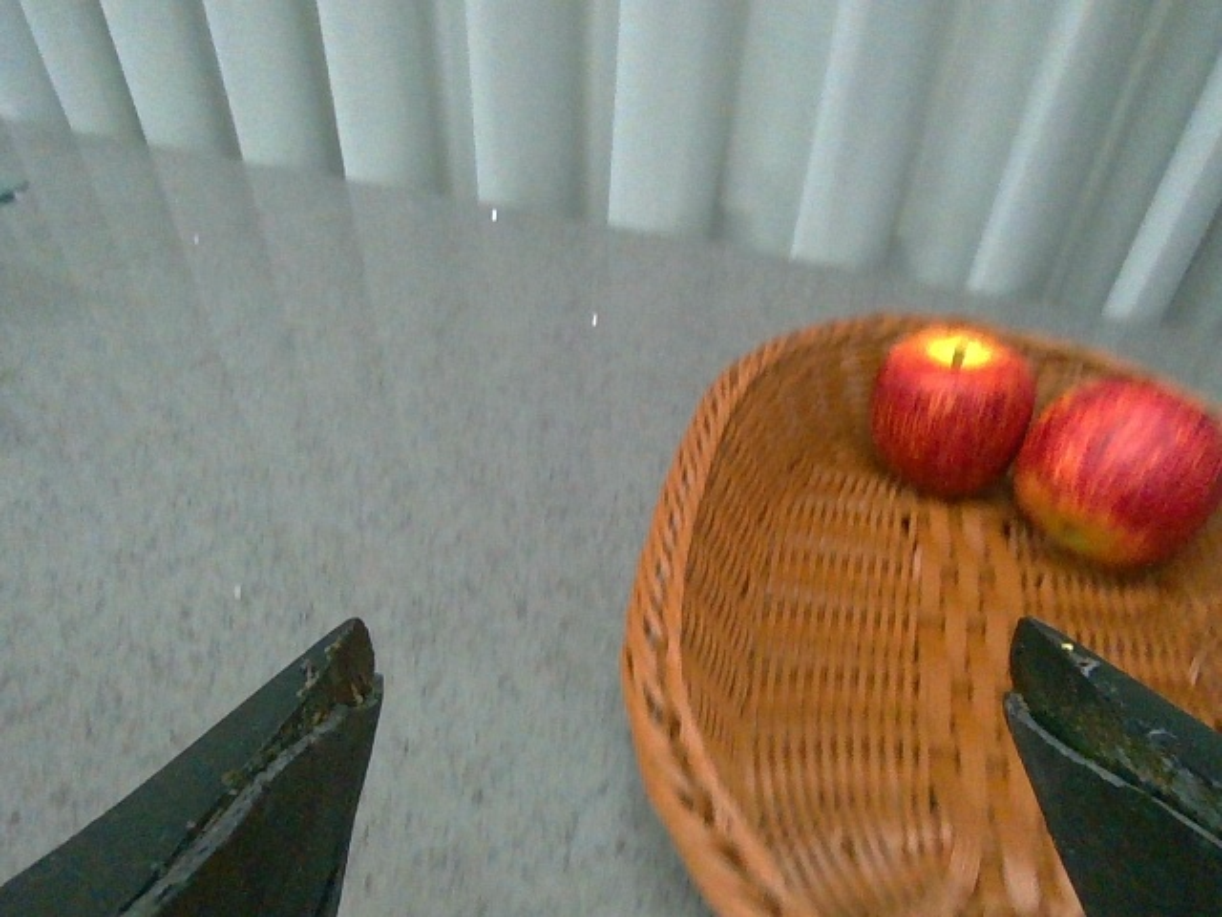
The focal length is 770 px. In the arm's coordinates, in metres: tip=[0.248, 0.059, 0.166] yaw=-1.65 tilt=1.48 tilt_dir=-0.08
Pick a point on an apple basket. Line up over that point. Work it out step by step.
Apple basket: at (825, 612)
Going straight down, the gripper lands: below the image
Error right in the image ≈ 0.080 m
Error up in the image ≈ 0.142 m
Image right, in the arm's axes = (cos(yaw), sin(yaw)) = (cos(-1.65), sin(-1.65)) = (-0.079, -0.997)
Image up, in the arm's axes = (-sin(yaw), cos(yaw)) = (0.997, -0.079)
Move = error right × image right + error up × image up = 0.080 × (-0.079, -0.997) + 0.142 × (0.997, -0.079) = (0.135, -0.091) m
Goal = tip + move = (0.248, 0.059) + (0.135, -0.091) = (0.383, -0.032) m
Length of the move = √(0.135² + (-0.091)²) = 0.163 m
Lined up already (within 0.02 m)? 0.163 ≥ 0.02, so no
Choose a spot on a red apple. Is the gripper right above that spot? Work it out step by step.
Red apple: at (1117, 469)
Going straight down, the gripper lands: below the image
Error right in the image ≈ 0.181 m
Error up in the image ≈ 0.159 m
Image right, in the arm's axes = (cos(yaw), sin(yaw)) = (cos(-1.65), sin(-1.65)) = (-0.079, -0.997)
Image up, in the arm's axes = (-sin(yaw), cos(yaw)) = (0.997, -0.079)
Move = error right × image right + error up × image up = 0.181 × (-0.079, -0.997) + 0.159 × (0.997, -0.079) = (0.144, -0.193) m
Goal = tip + move = (0.248, 0.059) + (0.144, -0.193) = (0.392, -0.134) m
Length of the move = √(0.144² + (-0.193)²) = 0.241 m
Lined up (within 0.02 m)? 0.241 ≥ 0.02, so no
